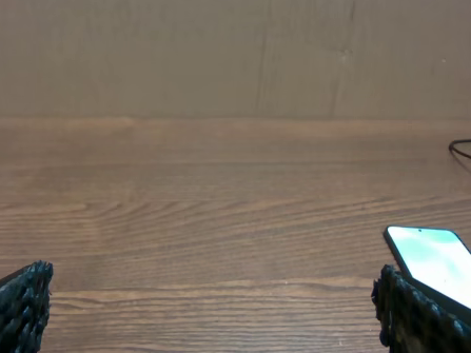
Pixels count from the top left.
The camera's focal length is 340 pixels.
Estimate the distance from the fingertips to the phone at (434, 257). Report lengths in centimeters. A rough figure will do. Reply in plain English.
I estimate 32 cm.
